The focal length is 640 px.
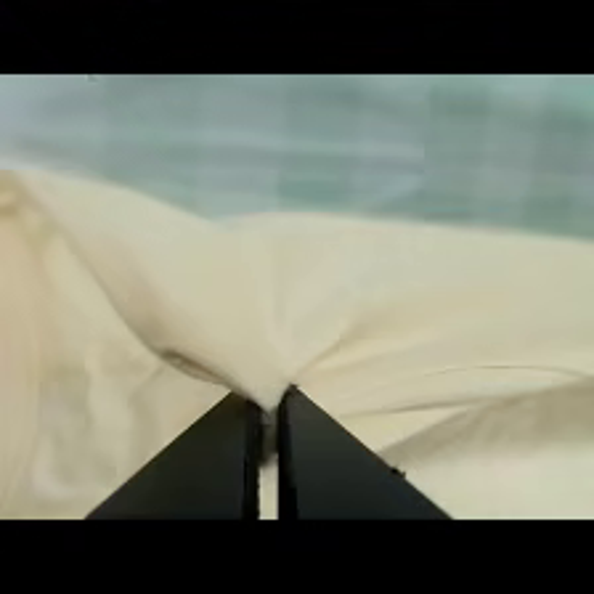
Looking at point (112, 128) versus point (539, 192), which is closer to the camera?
point (112, 128)

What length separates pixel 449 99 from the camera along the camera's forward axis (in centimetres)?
32.6

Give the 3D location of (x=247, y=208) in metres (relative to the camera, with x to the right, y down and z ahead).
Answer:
(-0.013, -0.046, 0.292)

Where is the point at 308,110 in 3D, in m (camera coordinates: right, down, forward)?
(0.015, -0.091, 0.293)

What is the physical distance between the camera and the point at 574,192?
0.380m

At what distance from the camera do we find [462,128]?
1.094ft

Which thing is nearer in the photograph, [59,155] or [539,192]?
[59,155]

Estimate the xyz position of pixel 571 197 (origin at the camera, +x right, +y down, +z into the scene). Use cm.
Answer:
(17.6, -6.6, 38.0)

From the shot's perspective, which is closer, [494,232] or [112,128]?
[112,128]

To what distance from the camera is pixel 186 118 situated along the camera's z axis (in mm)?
270

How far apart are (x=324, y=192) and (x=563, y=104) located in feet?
0.525

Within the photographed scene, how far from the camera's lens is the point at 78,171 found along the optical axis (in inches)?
10.07

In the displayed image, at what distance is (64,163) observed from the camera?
0.829ft

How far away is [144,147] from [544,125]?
22.8 centimetres

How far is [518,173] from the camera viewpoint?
1.173ft

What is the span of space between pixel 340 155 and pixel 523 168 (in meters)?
0.120

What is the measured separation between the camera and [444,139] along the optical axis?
0.330 m

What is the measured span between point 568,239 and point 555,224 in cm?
1.5

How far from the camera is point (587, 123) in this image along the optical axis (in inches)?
14.61

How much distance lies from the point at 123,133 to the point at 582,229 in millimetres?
283

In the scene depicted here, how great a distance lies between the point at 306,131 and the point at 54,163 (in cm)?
11.3
